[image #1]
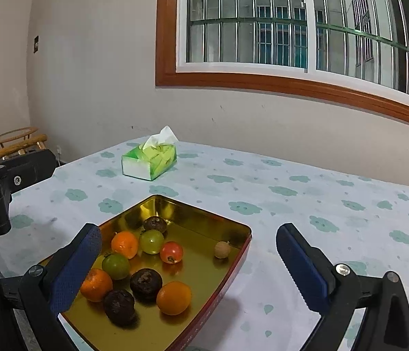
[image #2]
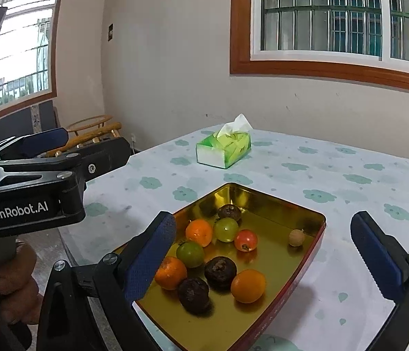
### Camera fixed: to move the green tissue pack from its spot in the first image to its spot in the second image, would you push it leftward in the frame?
no

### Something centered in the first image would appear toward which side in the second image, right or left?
right

